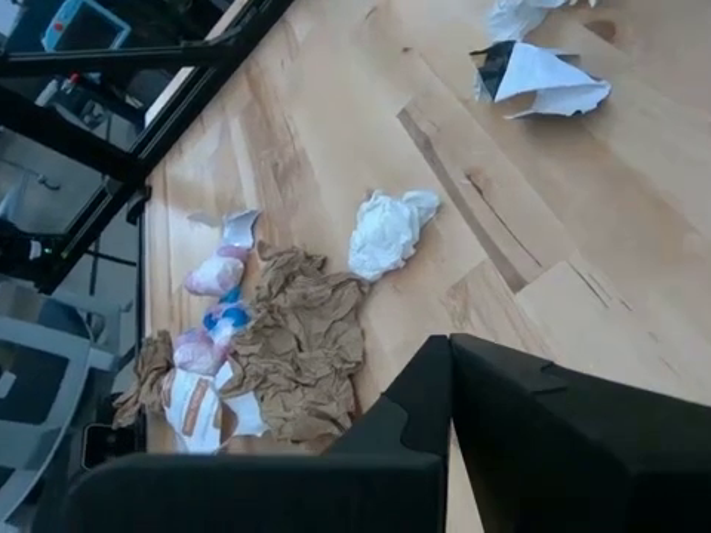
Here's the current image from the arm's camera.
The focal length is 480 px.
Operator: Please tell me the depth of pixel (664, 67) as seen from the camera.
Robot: 9.7 in
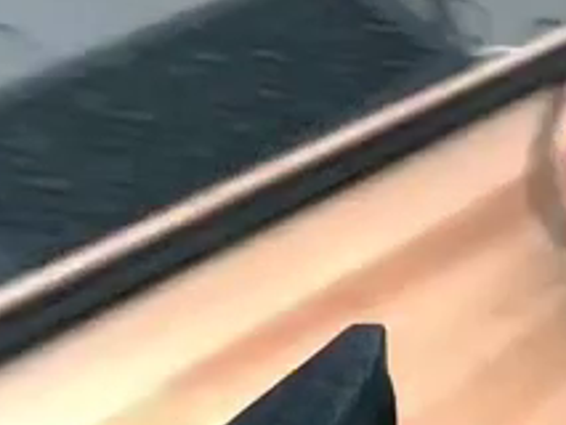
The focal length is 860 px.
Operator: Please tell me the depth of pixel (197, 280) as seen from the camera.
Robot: 19.5 in
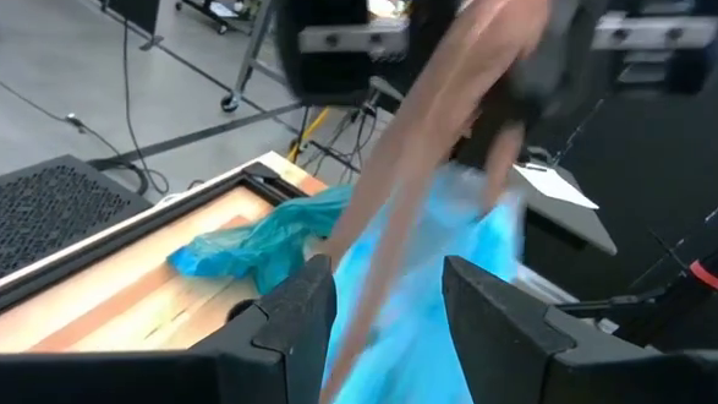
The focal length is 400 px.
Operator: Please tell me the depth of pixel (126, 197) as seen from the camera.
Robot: 35.8 in
